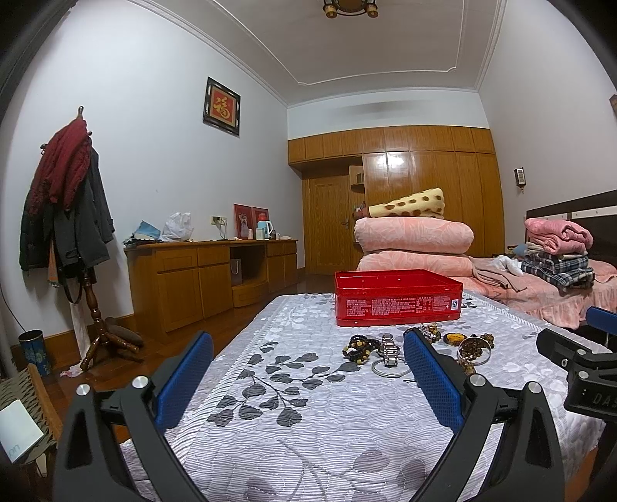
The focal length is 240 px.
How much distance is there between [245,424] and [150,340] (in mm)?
1702

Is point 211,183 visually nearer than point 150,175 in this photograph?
No

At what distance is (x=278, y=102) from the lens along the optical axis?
349.8 centimetres

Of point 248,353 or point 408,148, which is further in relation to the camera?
point 408,148

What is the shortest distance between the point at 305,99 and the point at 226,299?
3.810 metres

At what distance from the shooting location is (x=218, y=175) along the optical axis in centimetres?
241.1

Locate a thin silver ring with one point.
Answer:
[391,367]

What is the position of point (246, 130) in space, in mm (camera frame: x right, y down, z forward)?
(-854, -1820, 2809)

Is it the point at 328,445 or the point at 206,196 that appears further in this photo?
the point at 206,196

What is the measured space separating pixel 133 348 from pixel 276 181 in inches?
123.81

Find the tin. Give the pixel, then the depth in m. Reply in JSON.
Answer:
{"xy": [397, 297], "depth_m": 0.384}

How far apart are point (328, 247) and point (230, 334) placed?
3.021m

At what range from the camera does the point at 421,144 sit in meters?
3.096

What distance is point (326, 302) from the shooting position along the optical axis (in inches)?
22.19

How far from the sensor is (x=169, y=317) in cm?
139.4

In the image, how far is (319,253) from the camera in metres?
4.376

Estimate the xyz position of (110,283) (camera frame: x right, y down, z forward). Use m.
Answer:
(-1.486, 0.151, 1.313)

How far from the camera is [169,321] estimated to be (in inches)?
54.71

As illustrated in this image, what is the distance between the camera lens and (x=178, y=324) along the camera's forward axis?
57.57 inches
